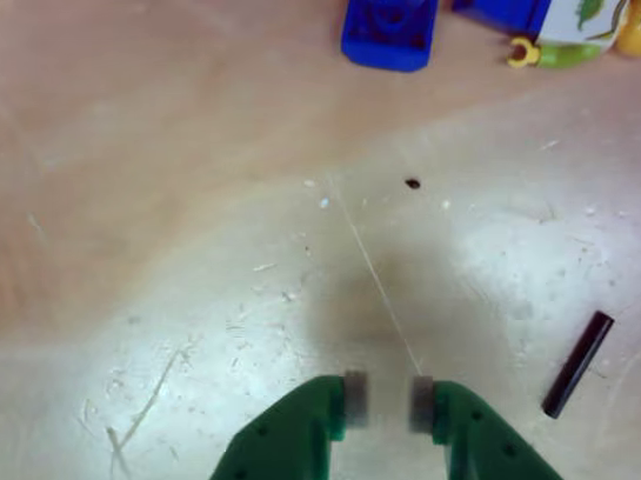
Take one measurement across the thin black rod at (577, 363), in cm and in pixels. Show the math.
Physical size ≈ 4.0 cm
Edges: (547, 414), (606, 314)
Apparent size = √((606 - 547)² + (414 - 314)²) = 116 px
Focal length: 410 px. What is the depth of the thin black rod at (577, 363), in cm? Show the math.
Depth = focal length × physical size / apparent size = 410 × 4.0 / 116 = 14.1 cm
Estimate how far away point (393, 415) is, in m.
0.146
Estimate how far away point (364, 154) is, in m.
0.135
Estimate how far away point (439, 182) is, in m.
0.136
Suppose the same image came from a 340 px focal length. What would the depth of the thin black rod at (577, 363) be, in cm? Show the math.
Depth = focal length × physical size / apparent size = 340 × 4.0 / 116 = 11.7 cm
